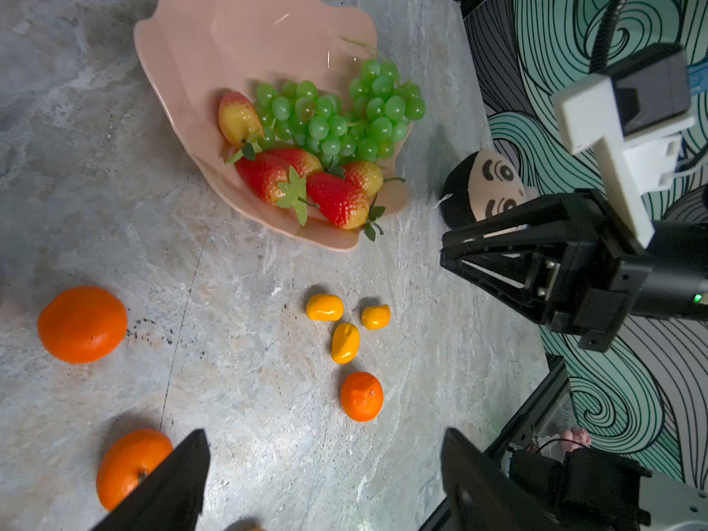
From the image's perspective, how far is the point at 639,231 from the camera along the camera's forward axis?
0.602 feet

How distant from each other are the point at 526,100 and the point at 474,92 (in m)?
0.110

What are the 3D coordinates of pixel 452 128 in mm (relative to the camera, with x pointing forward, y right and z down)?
(520, 161, -214)

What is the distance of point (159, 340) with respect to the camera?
0.203 m

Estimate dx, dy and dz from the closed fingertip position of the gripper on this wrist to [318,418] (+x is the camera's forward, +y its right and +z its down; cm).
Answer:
(18.2, -2.5, 8.3)

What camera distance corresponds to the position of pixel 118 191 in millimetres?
201

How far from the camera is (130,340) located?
0.192 m

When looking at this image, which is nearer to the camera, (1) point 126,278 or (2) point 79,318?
(2) point 79,318

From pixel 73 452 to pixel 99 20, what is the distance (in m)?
0.286

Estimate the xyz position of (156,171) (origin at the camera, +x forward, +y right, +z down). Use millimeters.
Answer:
(219, -154, -68)

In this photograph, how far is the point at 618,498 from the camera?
34.4 cm

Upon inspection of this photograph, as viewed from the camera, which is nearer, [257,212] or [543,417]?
[257,212]

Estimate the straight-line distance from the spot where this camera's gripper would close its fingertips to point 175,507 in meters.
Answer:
0.043

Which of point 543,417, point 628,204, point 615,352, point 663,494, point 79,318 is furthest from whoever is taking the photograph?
point 615,352

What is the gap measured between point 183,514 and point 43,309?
0.585 feet

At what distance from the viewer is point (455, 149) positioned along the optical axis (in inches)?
20.31

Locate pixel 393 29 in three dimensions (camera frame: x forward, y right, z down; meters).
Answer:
(0.456, 0.056, -0.327)

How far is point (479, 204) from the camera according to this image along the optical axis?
40.7 cm

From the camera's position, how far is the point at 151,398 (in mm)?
194

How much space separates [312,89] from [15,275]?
0.249m

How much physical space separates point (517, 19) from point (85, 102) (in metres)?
0.717

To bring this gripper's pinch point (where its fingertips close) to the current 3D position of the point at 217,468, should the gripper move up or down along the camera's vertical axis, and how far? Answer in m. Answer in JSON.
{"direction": "down", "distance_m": 0.092}

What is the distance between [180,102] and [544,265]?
265mm

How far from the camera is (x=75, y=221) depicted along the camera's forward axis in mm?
182

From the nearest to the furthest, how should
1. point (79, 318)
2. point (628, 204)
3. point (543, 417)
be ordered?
point (79, 318) → point (628, 204) → point (543, 417)

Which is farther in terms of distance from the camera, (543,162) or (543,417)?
(543,162)

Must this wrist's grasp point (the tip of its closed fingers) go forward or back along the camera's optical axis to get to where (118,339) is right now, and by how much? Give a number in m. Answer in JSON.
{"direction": "forward", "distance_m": 0.075}
